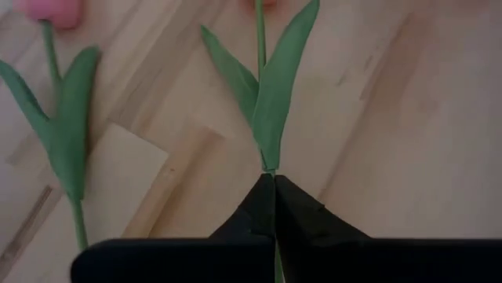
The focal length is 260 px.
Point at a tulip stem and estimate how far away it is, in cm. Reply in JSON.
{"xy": [45, 23], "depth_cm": 15.8}
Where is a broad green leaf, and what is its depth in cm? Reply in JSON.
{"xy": [67, 150], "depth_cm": 14.6}
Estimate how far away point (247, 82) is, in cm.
15.6
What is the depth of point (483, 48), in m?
0.177
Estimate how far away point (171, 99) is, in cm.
16.2
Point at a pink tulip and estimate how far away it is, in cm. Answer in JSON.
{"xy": [58, 11], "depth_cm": 14.6}
